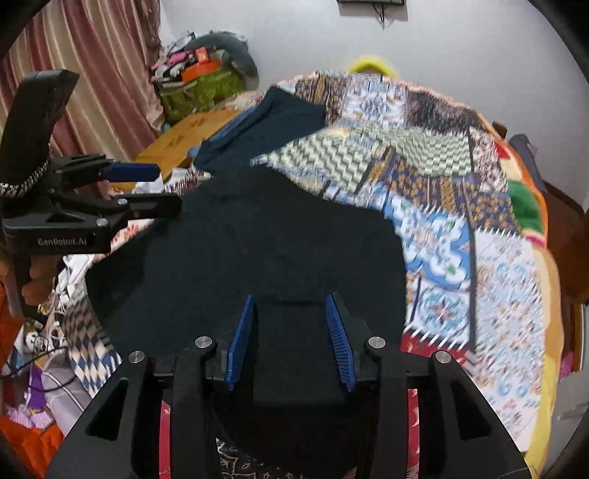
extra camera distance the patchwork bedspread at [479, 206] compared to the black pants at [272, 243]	9.5 cm.
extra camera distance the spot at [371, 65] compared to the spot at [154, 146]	27.0 cm.
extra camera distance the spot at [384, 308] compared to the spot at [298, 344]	2.4 cm.
